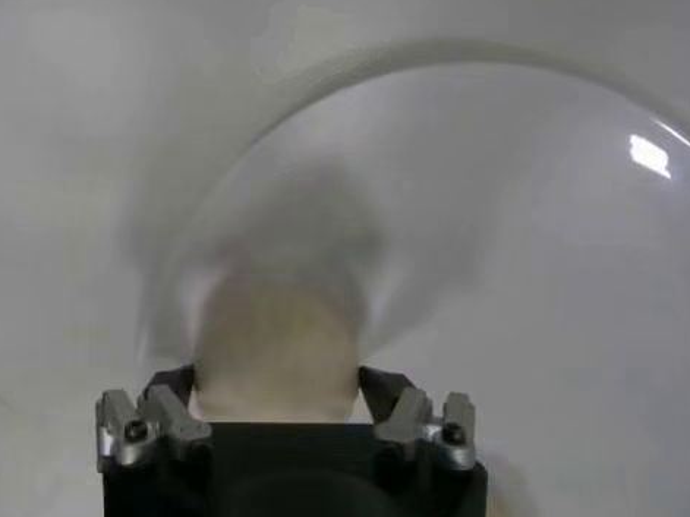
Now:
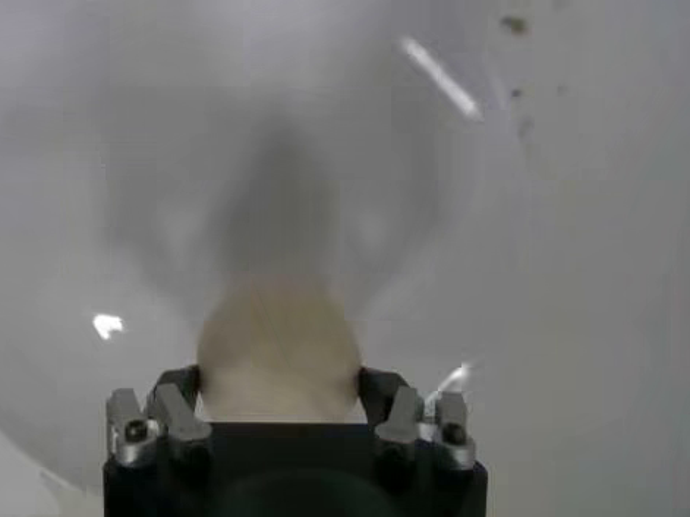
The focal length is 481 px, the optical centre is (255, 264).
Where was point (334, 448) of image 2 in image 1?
on the gripper
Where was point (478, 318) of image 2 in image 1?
out of view
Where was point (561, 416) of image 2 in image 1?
out of view
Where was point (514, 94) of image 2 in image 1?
out of view
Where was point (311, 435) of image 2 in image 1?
on the gripper
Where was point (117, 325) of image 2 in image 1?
hidden
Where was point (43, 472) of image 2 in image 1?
out of view
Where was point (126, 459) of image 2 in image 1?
on the gripper
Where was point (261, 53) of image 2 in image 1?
[499, 228]
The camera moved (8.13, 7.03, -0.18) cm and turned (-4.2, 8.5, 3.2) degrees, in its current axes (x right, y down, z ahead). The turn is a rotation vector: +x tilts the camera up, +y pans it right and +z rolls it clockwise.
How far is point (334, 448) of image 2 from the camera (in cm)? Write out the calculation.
Match in image 1: it moves with the camera, so can't triangulate
Depth by eye ~ 15.3 cm
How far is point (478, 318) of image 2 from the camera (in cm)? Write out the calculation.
Match in image 1: out of view, so can't triangulate
Depth by eye ~ 29.0 cm
